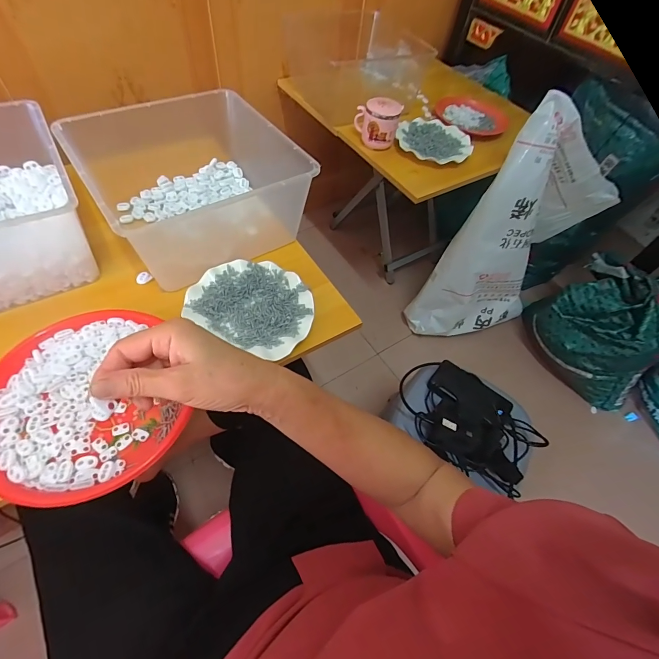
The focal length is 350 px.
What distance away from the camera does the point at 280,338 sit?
50.6cm

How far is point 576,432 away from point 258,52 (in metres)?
1.38

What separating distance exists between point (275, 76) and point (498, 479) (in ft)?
3.46

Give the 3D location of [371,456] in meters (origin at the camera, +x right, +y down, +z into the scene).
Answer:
(0.039, 0.118, 0.330)

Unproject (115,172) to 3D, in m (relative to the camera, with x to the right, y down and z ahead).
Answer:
(-0.360, -0.263, 0.595)

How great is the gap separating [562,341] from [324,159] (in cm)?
90.3

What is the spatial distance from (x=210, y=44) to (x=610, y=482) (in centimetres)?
161.0

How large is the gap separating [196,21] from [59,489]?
2.954ft

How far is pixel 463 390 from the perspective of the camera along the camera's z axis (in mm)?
678

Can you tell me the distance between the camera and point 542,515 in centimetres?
25.8

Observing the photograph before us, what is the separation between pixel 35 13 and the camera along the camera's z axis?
0.64 meters

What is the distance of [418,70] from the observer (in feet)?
3.12

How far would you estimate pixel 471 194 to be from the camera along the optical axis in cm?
101.1

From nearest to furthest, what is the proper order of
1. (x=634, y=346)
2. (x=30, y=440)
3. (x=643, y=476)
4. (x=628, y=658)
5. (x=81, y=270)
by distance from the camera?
(x=628, y=658) → (x=30, y=440) → (x=81, y=270) → (x=634, y=346) → (x=643, y=476)

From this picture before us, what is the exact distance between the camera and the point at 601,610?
18.3 cm

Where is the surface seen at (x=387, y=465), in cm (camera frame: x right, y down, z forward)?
(5.5, 12.8, 33.4)

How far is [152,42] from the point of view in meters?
0.74

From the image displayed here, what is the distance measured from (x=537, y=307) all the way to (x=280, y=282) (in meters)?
0.85

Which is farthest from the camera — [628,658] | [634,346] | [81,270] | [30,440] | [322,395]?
[634,346]

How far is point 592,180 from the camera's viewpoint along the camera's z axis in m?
0.75

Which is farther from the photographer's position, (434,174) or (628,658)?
(434,174)

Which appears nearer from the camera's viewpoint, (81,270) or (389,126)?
(81,270)

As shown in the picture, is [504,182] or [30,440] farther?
[504,182]
